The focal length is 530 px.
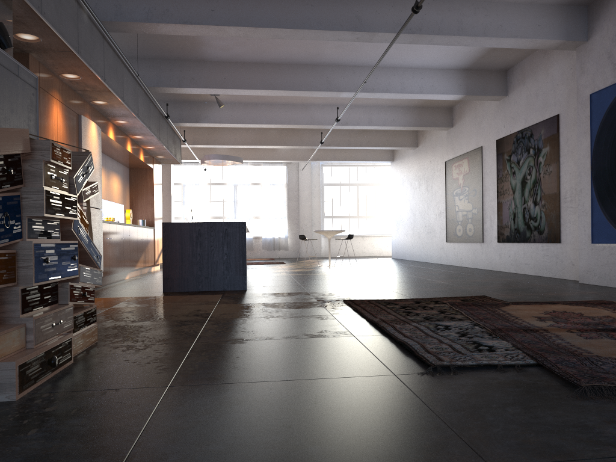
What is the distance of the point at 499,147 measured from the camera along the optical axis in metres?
10.8

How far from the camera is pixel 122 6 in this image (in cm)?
670

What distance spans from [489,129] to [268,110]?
5.12 meters

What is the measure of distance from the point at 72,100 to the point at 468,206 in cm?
863

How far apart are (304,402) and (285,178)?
1948cm

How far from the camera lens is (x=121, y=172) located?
38.8 feet

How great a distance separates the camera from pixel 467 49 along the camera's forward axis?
9243 mm

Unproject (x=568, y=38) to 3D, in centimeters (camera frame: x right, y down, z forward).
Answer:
(338, -290, 756)

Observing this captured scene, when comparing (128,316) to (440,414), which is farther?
(128,316)

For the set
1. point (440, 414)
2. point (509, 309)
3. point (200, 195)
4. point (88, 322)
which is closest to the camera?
point (440, 414)

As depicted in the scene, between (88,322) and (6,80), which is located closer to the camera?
(88,322)

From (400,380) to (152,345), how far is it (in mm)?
1793

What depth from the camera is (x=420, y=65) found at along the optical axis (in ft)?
33.2

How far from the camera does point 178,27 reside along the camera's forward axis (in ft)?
22.6

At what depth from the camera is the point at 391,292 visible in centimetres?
682

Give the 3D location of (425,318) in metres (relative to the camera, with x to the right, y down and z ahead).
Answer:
(0.79, 0.64, 4.47)

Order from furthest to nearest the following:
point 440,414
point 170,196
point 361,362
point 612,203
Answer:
point 170,196 → point 612,203 → point 361,362 → point 440,414

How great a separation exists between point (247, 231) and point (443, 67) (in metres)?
5.42

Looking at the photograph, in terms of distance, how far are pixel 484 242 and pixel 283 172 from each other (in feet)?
37.4

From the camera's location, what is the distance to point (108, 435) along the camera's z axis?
189 cm

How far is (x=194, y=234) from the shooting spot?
24.2ft

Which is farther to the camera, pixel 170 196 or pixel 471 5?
pixel 170 196

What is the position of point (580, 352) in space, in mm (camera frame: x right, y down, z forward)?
(1415, 620, 3012)
